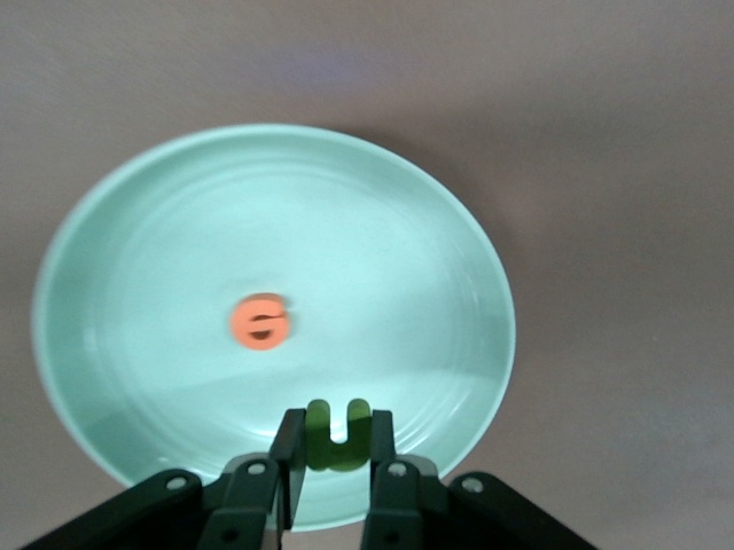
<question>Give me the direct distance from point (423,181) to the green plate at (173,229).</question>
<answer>0.104 m</answer>
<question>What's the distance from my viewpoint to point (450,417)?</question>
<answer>0.219 m</answer>
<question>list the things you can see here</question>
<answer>a plate, two foam-like letters, a black gripper and a table</answer>
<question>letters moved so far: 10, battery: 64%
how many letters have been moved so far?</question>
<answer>10 letters</answer>
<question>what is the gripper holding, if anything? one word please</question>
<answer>letter</answer>
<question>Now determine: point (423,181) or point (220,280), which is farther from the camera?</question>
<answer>Point (220,280)</answer>
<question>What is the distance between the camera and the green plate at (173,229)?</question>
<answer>0.183 m</answer>
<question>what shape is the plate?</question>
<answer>the plate is round.</answer>
